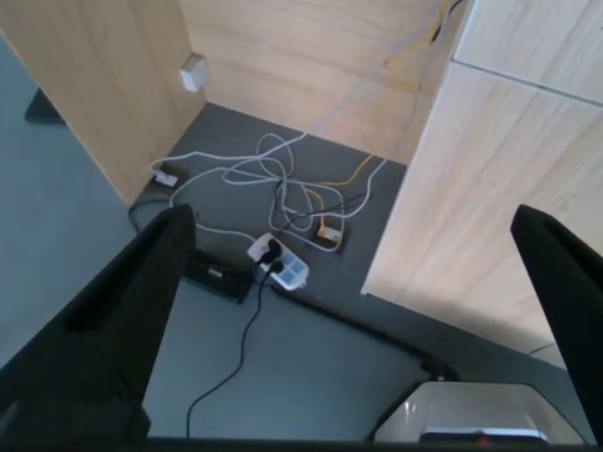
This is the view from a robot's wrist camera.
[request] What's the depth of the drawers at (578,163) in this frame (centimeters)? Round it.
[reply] 47 centimeters.
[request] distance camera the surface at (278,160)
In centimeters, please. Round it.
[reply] 122 centimeters.
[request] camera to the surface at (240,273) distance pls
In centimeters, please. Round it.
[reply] 105 centimeters.
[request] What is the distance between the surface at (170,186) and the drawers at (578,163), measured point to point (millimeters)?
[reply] 983 millimeters.
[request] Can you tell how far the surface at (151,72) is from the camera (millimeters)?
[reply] 1057 millimeters.
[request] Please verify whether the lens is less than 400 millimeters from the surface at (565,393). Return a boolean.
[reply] False
